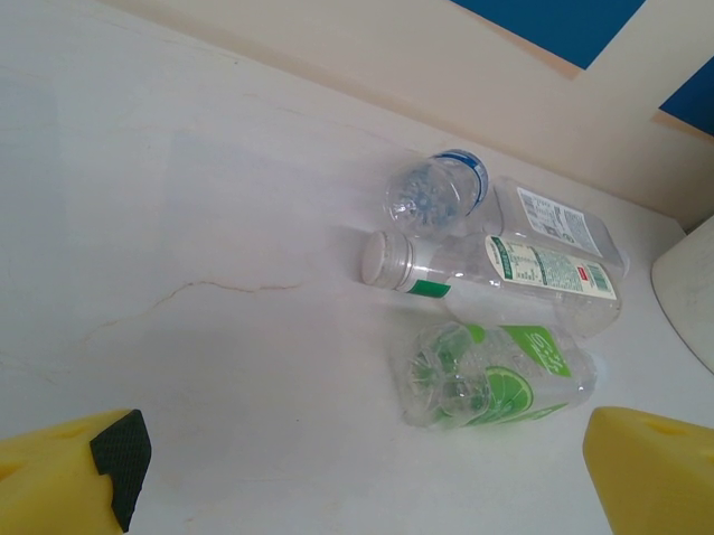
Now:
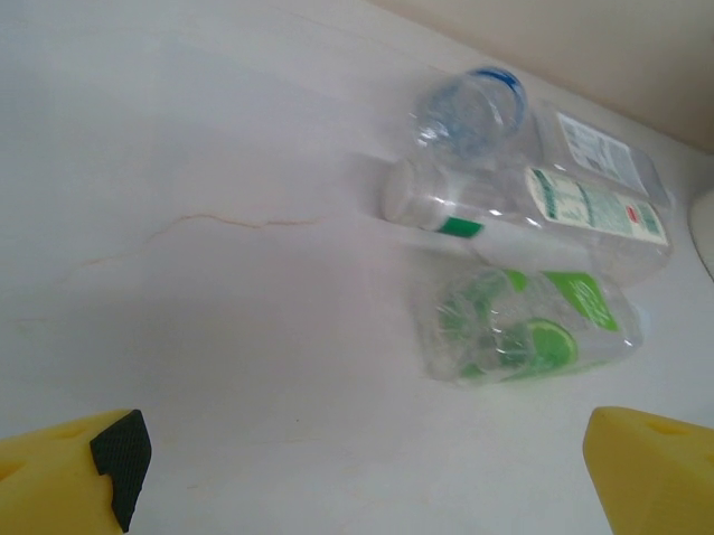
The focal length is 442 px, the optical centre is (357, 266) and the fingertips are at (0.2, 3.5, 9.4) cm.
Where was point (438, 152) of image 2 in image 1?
[409, 224]
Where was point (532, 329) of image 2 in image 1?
[489, 375]
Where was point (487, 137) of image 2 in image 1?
[450, 210]
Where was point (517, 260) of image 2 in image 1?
[485, 316]
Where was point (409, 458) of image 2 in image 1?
[384, 496]
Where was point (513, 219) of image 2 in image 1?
[475, 281]
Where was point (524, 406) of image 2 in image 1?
[493, 449]
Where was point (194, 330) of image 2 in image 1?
[194, 381]
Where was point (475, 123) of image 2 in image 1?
[439, 199]
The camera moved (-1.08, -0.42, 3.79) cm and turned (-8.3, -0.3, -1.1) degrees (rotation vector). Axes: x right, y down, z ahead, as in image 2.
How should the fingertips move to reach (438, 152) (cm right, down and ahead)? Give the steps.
Match in image 1: (409, 224)
Lens distortion: small
With the camera's turn undone = (409, 224) rotated by (8.3, 0.3, 1.1) degrees = (414, 159)
Shift in x = 414 - 438 = -24 px
Pixels from centre = 414 - 357 = 57 px
Depth = (focal length * move right - pixels from centre * move ahead) / shift = (442 * (-1.08) - 57 * 3.79) / (-24) = (-477.36 - 216.03) / (-24) = -693.39 / (-24) = 28.9 cm
Right of the camera = (x - centre x) * depth / focal length = (438 - 357) * 28.9 / 442 = 5.3 cm
Down from the camera = (y - centre y) * depth / focal length = (152 - 266) * 28.9 / 442 = -7.5 cm
Offset = (right, down, depth) - fingertips = (5.3, -7.5, 28.9) - (0.2, 3.5, 9.4) = (5.1, -11.0, 19.5) cm
Between the fingers? no
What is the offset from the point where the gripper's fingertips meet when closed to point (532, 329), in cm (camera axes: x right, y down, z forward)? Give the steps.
Match in image 1: (489, 375)
Lens distortion: small
With the camera's turn undone = (489, 375) rotated by (8.3, 0.3, 1.1) degrees = (487, 312)
Shift in x = 487 - 532 = -45 px
Pixels from centre = 487 - 357 = 130 px
Depth = (focal length * move right - pixels from centre * move ahead) / shift = (442 * (-1.08) - 130 * 3.79) / (-45) = (-477.36 - 492.7) / (-45) = -970.06 / (-45) = 21.6 cm
Right of the camera = (x - centre x) * depth / focal length = (532 - 357) * 21.6 / 442 = 8.6 cm
Down from the camera = (y - centre y) * depth / focal length = (329 - 266) * 21.6 / 442 = 3.1 cm
Offset = (right, down, depth) - fingertips = (8.6, 3.1, 21.6) - (0.2, 3.5, 9.4) = (8.4, -0.4, 12.2) cm
Between the fingers? no
